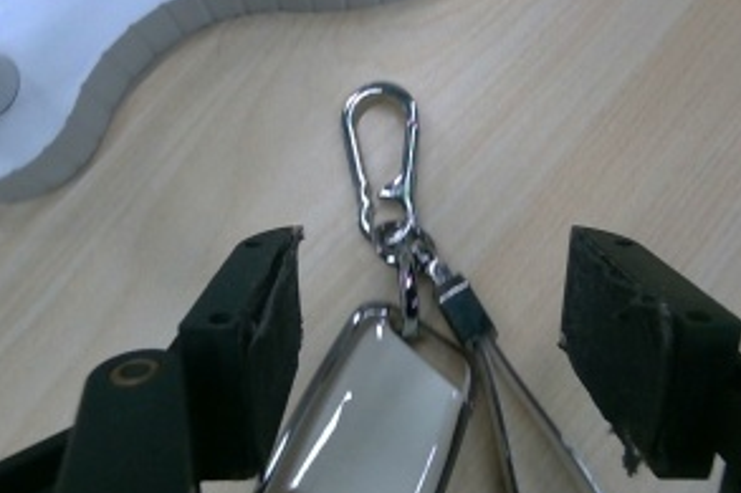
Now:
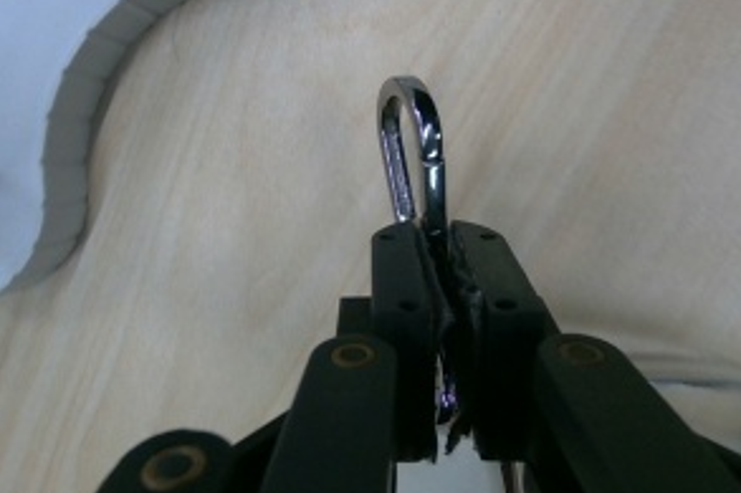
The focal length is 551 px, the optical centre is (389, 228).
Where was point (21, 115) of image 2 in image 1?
[82, 50]
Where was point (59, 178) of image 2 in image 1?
[89, 106]
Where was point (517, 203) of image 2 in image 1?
[463, 221]
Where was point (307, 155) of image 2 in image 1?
[298, 145]
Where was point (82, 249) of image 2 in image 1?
[78, 179]
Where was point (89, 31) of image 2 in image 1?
[162, 4]
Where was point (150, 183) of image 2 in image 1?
[160, 138]
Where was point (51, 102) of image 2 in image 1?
[111, 44]
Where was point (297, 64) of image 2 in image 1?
[310, 76]
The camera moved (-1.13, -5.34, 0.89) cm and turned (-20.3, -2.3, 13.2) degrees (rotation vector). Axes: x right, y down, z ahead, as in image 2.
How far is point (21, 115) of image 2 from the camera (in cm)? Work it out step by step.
In image 1: (82, 50)
Lens distortion: small
Corrected for the turn = (82, 50) rotated by (20.3, 2.3, -13.2) degrees = (-1, -102)
Parallax in y = -102 - 115 = -217 px
Pixels from centre = -102 - 228 = -330 px
Depth = (focal length * move down - pixels from centre * move ahead) / parallax = (551 * (-5.34) - (-330) * 0.89) / (-217) = (-2942.34 - (-293.7)) / (-217) = -2648.64 / (-217) = 12.2 cm
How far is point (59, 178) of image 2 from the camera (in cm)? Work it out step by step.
In image 1: (89, 106)
Lens distortion: small
Corrected for the turn = (89, 106) rotated by (20.3, 2.3, -13.2) degrees = (35, -35)
Parallax in y = -35 - 178 = -213 px
Pixels from centre = -35 - 228 = -263 px
Depth = (focal length * move down - pixels from centre * move ahead) / parallax = (551 * (-5.34) - (-263) * 0.89) / (-213) = (-2942.34 - (-234.07)) / (-213) = -2708.27 / (-213) = 12.7 cm
